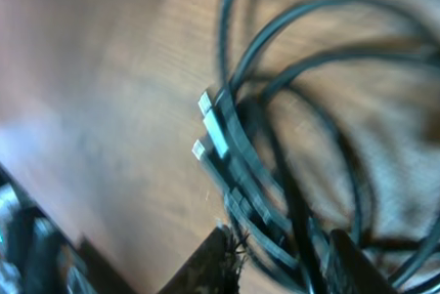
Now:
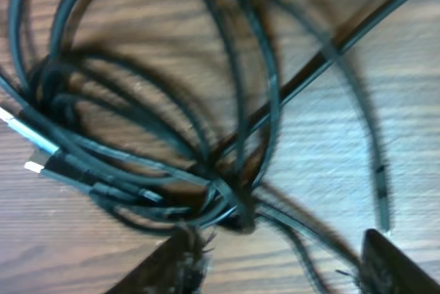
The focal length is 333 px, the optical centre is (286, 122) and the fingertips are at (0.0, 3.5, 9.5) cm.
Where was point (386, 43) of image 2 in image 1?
out of view
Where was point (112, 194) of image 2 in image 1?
[243, 204]
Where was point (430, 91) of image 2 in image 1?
out of view
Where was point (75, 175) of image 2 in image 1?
[224, 174]
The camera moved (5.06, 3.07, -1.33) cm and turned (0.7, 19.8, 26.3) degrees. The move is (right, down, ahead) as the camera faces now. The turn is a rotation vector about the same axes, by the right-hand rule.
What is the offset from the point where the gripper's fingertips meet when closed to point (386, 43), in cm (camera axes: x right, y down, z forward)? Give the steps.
In image 1: out of view, so can't triangulate
Estimated depth ≈ 12.0 cm
Right of the camera = (x − centre x) × depth / focal length = (386 − 286) × 12.0 / 333 = 3.6 cm
Down from the camera = (y − centre y) × depth / focal length = (43 − 122) × 12.0 / 333 = -2.8 cm
Offset = (right, down, depth) − fingertips = (3.6, -2.8, 12.0) − (0.0, 3.5, 9.5) = (3.6, -6.3, 2.5) cm
Between the fingers? no
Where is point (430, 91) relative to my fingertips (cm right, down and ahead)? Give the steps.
In image 1: out of view, so can't triangulate
Estimated depth ≈ 12.8 cm
Right of the camera = (x − centre x) × depth / focal length = (430 − 286) × 12.8 / 333 = 5.5 cm
Down from the camera = (y − centre y) × depth / focal length = (91 − 122) × 12.8 / 333 = -1.2 cm
Offset = (right, down, depth) − fingertips = (5.5, -1.2, 12.8) − (0.0, 3.5, 9.5) = (5.5, -4.7, 3.3) cm
Between the fingers? no
